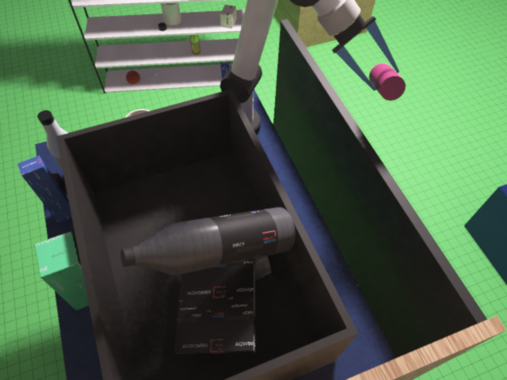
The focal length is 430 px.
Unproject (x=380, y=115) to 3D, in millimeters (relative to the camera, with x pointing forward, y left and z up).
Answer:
(2311, -681, 401)

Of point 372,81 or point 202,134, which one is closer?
point 372,81

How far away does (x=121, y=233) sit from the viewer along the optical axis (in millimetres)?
1038

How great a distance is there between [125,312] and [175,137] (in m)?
0.417

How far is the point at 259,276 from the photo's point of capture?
3.077 ft

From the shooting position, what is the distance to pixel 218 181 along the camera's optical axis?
44.21 inches

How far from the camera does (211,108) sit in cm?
101.0

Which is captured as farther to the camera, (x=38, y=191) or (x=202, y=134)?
(x=202, y=134)

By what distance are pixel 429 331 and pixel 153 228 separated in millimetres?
659

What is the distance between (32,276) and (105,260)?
1.061 m

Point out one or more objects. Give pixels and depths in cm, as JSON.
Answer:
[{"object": "box", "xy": [46, 188], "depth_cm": 94.5}, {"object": "bottle", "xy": [213, 241], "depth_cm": 72.6}]

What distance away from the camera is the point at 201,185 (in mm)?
1116

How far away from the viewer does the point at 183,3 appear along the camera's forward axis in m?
2.825

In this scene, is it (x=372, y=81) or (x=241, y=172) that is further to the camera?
(x=241, y=172)

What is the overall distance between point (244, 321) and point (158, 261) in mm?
236

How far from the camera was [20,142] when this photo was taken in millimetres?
2182

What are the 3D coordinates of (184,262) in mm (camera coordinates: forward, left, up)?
(701, 113, -118)

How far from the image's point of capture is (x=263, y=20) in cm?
88.2
